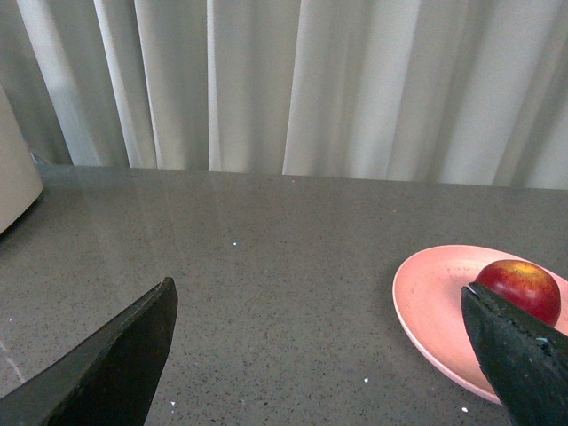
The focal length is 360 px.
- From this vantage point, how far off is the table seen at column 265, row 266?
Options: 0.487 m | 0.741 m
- 0.487 m
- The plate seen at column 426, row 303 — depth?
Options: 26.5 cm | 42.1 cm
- 42.1 cm
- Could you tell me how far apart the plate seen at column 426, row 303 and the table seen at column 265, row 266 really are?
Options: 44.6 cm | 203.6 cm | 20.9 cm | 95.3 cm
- 20.9 cm
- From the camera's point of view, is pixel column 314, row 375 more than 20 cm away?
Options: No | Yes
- Yes
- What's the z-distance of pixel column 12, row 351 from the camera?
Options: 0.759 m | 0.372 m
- 0.372 m
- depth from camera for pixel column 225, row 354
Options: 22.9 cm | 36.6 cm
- 36.6 cm
